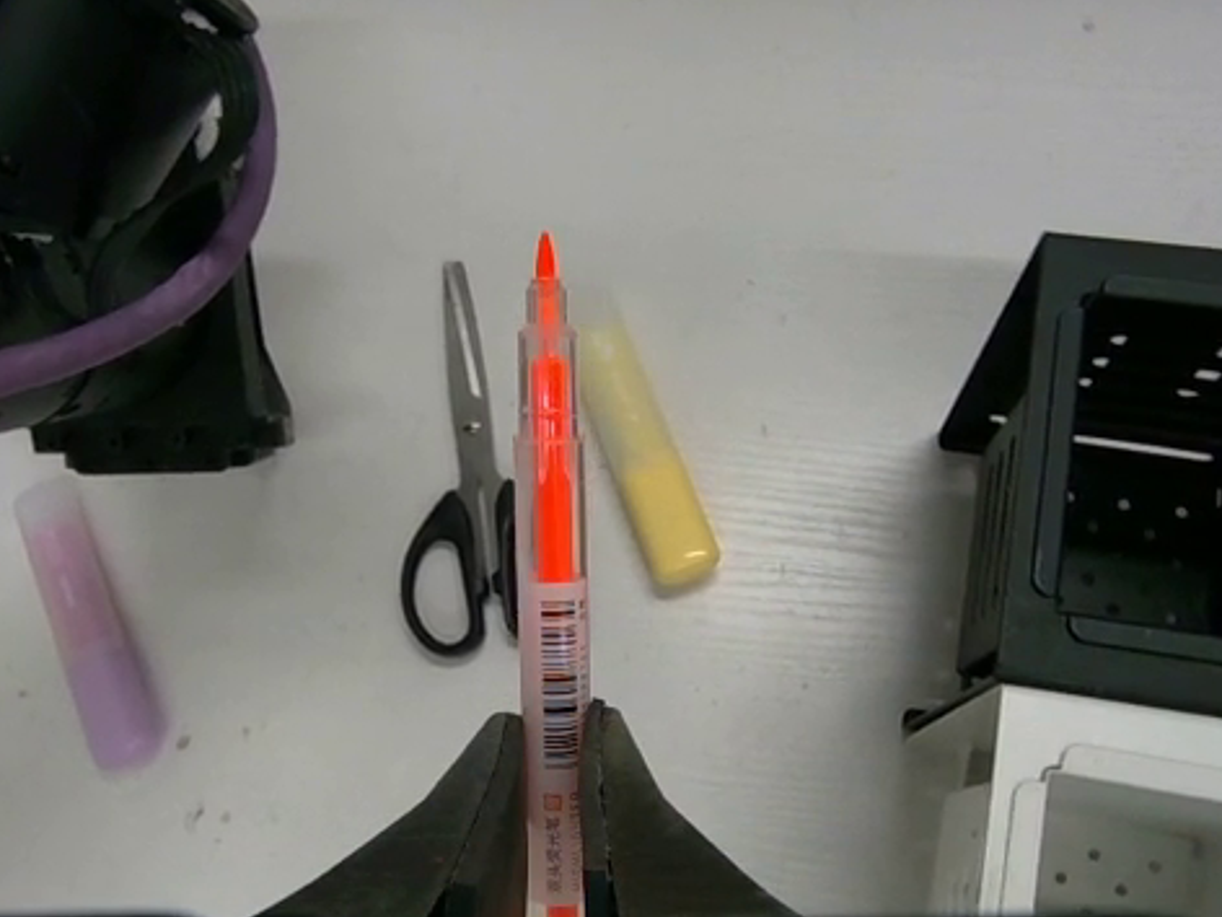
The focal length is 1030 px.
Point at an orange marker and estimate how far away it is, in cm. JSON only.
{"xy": [547, 439], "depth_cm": 13.9}
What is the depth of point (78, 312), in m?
0.215
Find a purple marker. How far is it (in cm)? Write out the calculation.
Location: (120, 716)
Endpoints: (55, 636), (121, 614)
Apparent span = √((121 − 55)² + (636 − 614)²) = 70 px
Real span ≈ 2.6 cm
Distance from the camera = focal length × real span / apparent span = 1030 × 2.6 / 70 = 38.3 cm
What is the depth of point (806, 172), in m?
0.392
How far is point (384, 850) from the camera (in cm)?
9.4
